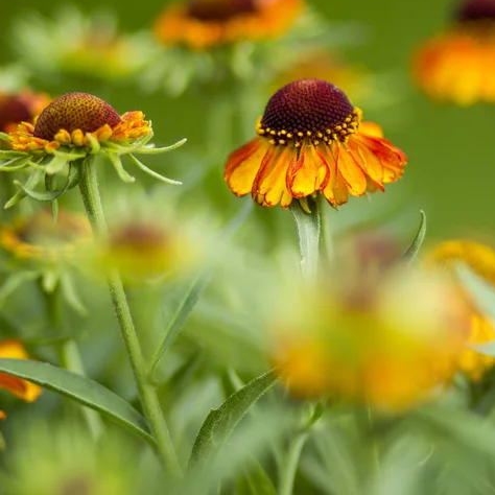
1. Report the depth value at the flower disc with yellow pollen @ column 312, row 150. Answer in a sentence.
The camera sees the flower disc with yellow pollen @ column 312, row 150 at a depth of 16 inches.
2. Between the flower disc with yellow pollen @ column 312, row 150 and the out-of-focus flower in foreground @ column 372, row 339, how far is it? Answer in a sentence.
The estimated distance from the flower disc with yellow pollen @ column 312, row 150 to the out-of-focus flower in foreground @ column 372, row 339 is 5 inches.
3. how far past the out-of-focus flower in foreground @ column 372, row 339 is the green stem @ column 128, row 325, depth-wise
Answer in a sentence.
How much farther the green stem @ column 128, row 325 is than the out-of-focus flower in foreground @ column 372, row 339 from the camera: 4 inches.
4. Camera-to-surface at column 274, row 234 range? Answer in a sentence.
In this image, the depth of the surface at column 274, row 234 is roughly 22 inches.
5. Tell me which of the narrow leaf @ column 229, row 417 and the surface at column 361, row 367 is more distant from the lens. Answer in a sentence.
Comparing how far the narrow leaf @ column 229, row 417 and the surface at column 361, row 367 are from the camera, the farther is the narrow leaf @ column 229, row 417.
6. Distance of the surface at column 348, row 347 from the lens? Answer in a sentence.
The surface at column 348, row 347 is at a depth of 11 inches.
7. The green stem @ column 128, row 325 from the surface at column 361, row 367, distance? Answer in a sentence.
The vector from the green stem @ column 128, row 325 to the surface at column 361, row 367 has a length of 4 inches.
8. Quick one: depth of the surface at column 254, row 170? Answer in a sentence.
The surface at column 254, row 170 sits 16 inches from the camera.
